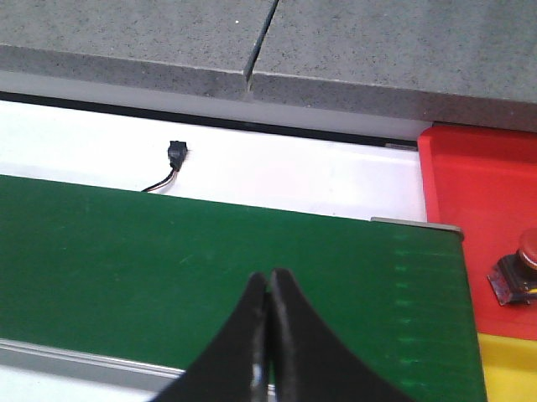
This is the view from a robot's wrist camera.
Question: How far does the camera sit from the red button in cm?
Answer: 34.4cm.

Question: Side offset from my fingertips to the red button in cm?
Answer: 21.2cm to the right.

